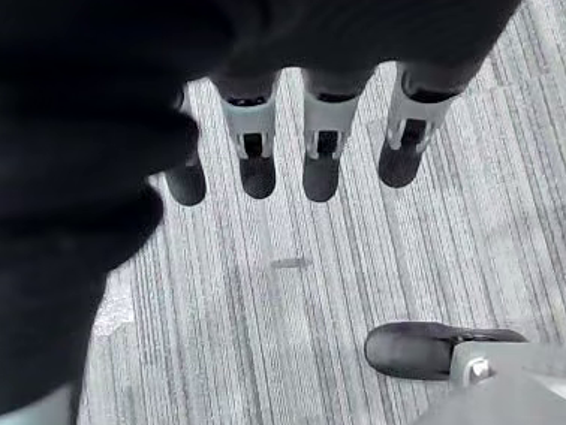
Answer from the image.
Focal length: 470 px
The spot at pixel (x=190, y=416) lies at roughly 61.0 cm from the camera.
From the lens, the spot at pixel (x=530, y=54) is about 59.6 cm away.
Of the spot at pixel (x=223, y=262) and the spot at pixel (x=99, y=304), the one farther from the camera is the spot at pixel (x=223, y=262).
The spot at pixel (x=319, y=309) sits 58.6 cm from the camera.
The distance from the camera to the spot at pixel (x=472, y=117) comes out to 59.5 cm.
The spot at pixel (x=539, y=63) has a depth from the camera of 59.3 cm.
